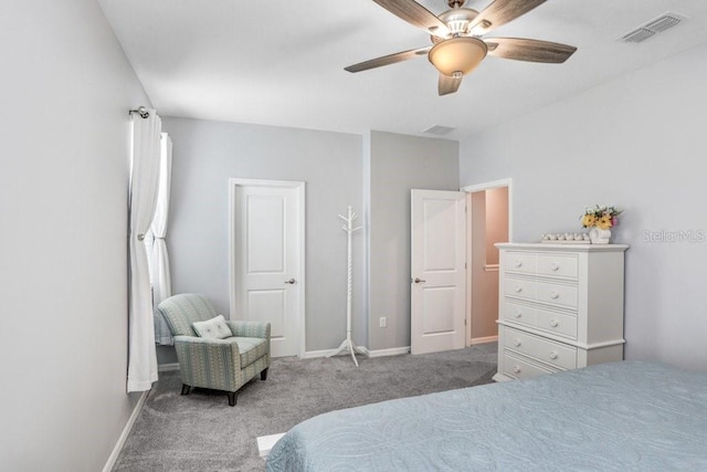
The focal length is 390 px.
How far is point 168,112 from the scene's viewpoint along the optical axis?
156 inches

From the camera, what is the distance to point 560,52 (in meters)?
2.03

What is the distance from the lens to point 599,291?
2887mm

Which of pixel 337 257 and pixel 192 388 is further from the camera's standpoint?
pixel 337 257

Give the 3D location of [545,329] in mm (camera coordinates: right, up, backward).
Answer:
(1575, -772, -3168)

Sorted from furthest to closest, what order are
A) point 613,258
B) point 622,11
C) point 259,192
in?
point 259,192
point 613,258
point 622,11

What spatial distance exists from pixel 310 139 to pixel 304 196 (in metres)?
0.68

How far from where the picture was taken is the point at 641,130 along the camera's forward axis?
2912mm

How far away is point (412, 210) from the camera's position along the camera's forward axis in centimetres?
469

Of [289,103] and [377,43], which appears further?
[289,103]

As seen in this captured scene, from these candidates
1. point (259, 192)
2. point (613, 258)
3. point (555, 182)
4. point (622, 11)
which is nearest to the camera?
point (622, 11)

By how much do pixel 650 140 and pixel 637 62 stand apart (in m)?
0.57

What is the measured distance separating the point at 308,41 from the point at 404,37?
2.05ft

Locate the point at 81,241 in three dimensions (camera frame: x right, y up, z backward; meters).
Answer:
(-1.31, -0.03, -1.86)

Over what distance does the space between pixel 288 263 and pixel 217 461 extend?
2.41m

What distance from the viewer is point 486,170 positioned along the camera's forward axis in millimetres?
4590

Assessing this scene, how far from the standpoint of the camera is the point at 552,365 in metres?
3.09

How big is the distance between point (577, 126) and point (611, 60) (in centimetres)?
73

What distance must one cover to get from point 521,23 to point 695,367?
2504mm

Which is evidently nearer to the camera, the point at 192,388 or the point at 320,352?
the point at 192,388

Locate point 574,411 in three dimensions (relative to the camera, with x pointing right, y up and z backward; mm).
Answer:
(912, -723, -1588)

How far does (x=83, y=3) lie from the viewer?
74.4 inches

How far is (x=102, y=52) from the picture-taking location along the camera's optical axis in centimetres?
218
